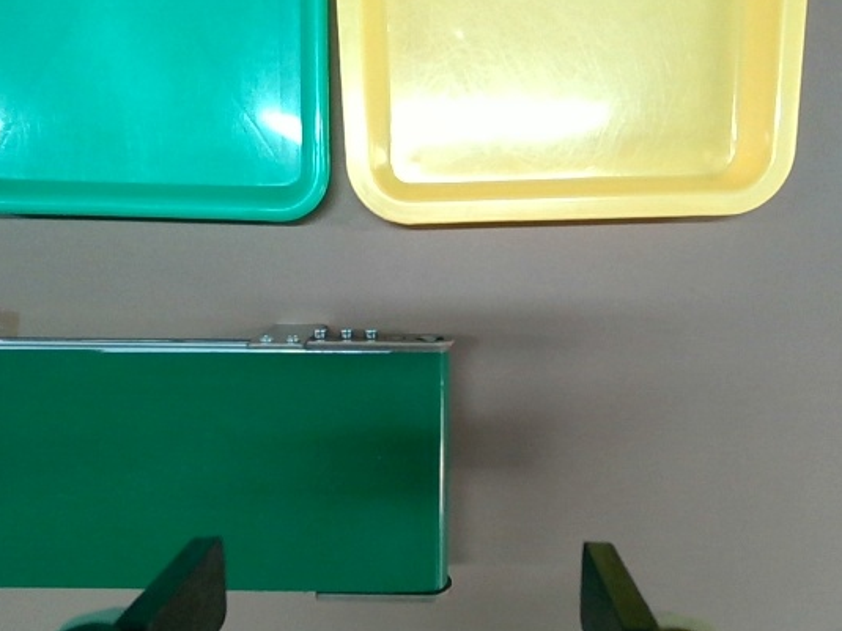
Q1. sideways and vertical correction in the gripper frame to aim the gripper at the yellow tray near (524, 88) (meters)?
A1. 0.060 to the right and 0.187 up

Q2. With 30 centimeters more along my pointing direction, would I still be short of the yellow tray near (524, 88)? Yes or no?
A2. No

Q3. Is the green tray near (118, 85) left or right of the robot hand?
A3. left

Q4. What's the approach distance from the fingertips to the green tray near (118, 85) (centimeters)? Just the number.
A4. 23.9

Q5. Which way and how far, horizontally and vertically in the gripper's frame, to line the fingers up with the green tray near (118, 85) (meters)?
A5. 0.194 to the left and 0.190 up

